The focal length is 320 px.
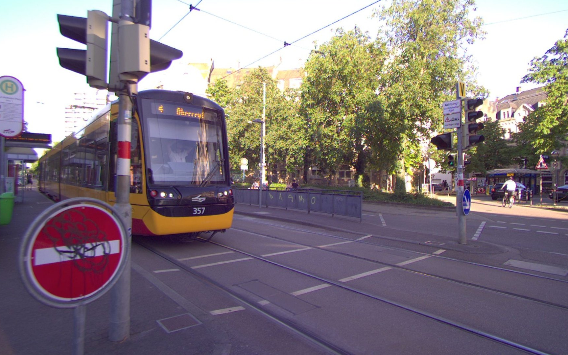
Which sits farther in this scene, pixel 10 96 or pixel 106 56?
pixel 10 96

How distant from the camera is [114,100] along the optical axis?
2592 millimetres

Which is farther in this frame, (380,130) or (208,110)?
(380,130)

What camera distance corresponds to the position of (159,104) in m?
7.00

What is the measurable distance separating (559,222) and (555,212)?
184 inches

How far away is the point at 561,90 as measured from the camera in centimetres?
2059

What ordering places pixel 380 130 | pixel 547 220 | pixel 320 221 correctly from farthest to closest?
pixel 380 130, pixel 547 220, pixel 320 221

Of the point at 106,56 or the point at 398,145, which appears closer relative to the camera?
the point at 106,56

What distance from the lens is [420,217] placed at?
12.8 metres

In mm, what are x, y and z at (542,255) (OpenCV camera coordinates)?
(5121, 1482, 6435)

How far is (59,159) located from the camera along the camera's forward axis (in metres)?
16.3

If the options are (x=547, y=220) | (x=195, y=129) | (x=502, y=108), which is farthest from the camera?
(x=502, y=108)

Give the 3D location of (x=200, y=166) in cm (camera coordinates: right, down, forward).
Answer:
(-189, -23, 731)

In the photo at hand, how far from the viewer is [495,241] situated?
7.90 meters

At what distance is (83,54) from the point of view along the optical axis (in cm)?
251

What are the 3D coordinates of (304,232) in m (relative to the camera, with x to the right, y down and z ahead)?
(0.57, 1.42, 8.75)

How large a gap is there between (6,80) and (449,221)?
1349 centimetres

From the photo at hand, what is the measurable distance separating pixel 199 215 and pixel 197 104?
254cm

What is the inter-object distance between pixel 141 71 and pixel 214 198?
508cm

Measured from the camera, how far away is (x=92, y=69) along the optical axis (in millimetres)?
2632

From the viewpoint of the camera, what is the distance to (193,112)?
24.6ft

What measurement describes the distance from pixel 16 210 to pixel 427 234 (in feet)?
42.0

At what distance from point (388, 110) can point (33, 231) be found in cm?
1702
